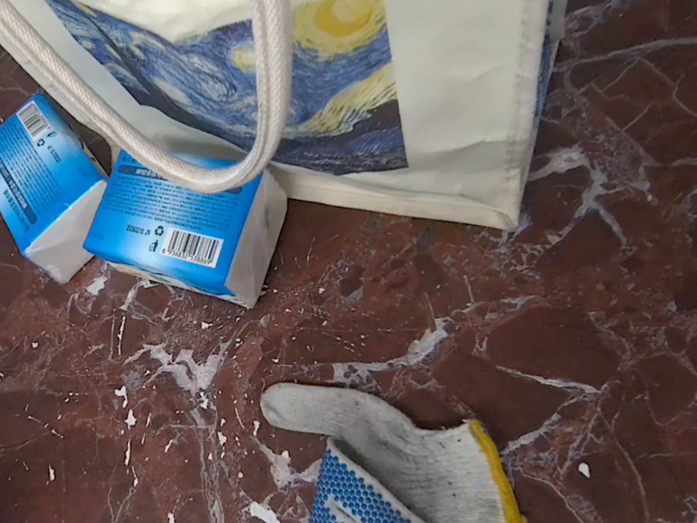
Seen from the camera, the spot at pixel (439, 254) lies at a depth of 42.4 centimetres.
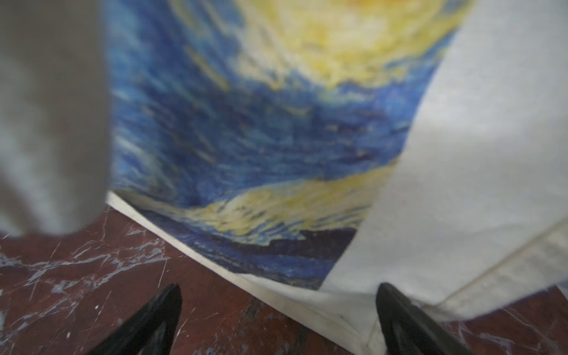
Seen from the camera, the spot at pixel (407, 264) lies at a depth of 7.7 centimetres.
